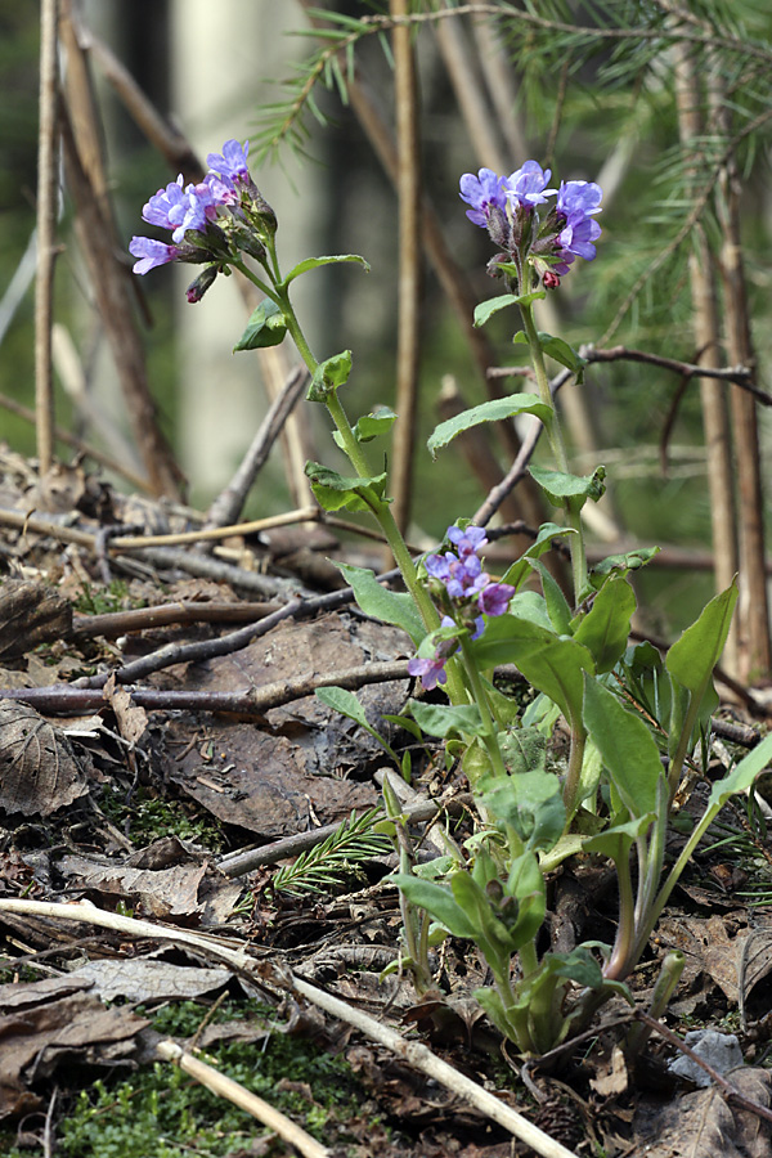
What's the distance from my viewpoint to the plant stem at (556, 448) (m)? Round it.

0.45 meters

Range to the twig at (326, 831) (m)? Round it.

0.48 meters

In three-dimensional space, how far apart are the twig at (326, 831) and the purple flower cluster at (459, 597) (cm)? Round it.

12 centimeters

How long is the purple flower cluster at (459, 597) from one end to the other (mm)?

43 millimeters

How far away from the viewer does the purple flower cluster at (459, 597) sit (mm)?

400 millimeters

